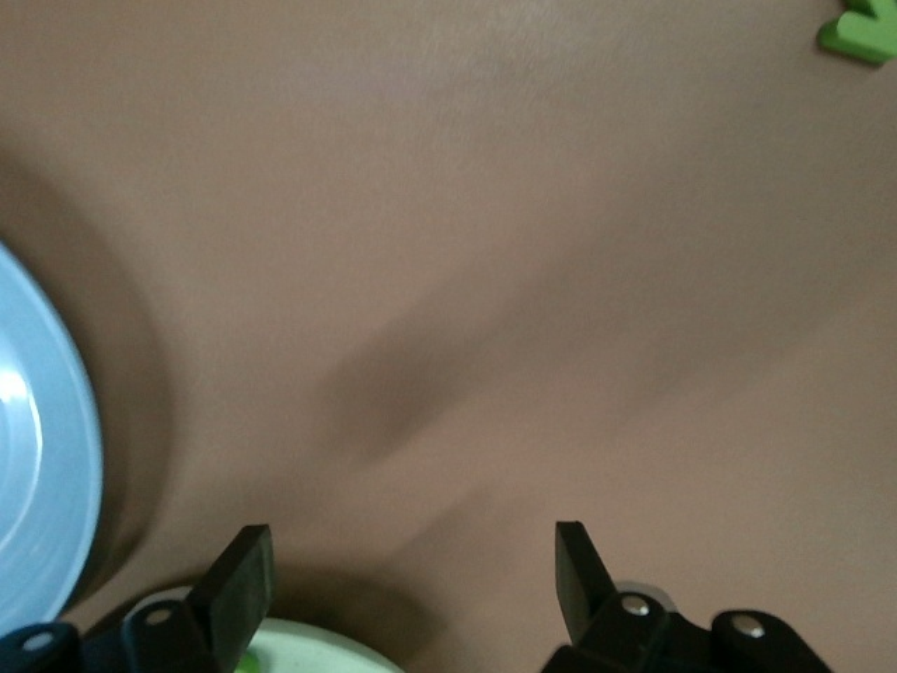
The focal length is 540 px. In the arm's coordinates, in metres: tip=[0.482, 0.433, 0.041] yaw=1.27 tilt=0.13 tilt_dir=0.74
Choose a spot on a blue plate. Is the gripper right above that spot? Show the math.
Blue plate: at (51, 449)
Going straight down, the gripper lands at: (408, 471)
Gap right in the picture ~ -0.119 m
Gap up in the picture ~ 0.021 m
Picture right, in the arm's axes = (cos(yaw), sin(yaw)) = (cos(1.27), sin(1.27)) = (0.296, 0.955)
Picture up, in the arm's axes = (-sin(yaw), cos(yaw)) = (-0.955, 0.296)
Move = gap right * picture right + gap up * picture up = -0.119 * (0.296, 0.955) + 0.021 * (-0.955, 0.296) = (-0.055, -0.107) m
New position = tip + move = (0.482, 0.433) + (-0.055, -0.107) = (0.427, 0.326) m
Distance to move = sqrt((-0.055)**2 + (-0.107)**2) = 0.120 m
Lined up (within 0.02 m)? 0.120 >= 0.02, so no
